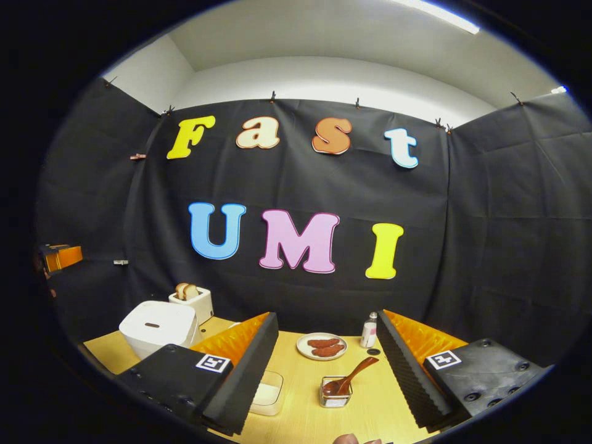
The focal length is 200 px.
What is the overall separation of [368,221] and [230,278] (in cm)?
74.4

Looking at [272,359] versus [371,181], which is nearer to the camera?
[272,359]

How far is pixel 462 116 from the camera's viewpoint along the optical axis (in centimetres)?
89.2

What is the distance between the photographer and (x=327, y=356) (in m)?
0.554

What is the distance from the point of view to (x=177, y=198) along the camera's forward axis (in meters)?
0.929

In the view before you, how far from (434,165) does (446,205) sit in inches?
10.39

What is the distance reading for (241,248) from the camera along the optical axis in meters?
0.915

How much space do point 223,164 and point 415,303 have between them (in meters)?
1.298

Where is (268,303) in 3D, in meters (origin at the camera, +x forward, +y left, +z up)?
(0.896, 0.149, -0.452)

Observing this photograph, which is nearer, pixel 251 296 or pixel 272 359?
pixel 272 359

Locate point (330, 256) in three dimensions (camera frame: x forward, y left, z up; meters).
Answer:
(0.872, -0.156, -0.177)

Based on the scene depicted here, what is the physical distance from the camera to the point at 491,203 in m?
0.528

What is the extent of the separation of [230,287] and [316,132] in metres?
0.994

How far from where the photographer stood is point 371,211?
0.860 m

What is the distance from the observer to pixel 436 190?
0.831 meters

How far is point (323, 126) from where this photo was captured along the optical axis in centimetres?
91.3
